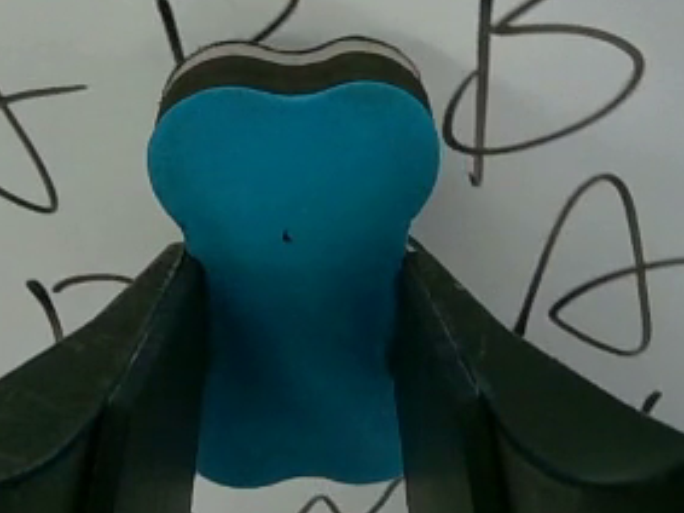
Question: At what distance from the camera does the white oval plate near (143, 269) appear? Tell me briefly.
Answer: The camera can't see the white oval plate from here.

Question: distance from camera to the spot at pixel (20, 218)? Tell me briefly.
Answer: The depth is 17.3 centimetres.

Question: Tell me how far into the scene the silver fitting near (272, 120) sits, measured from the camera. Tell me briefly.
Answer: I don't see the silver fitting anywhere in the frame.

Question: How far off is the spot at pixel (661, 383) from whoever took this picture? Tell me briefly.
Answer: 20.1 centimetres, roughly.

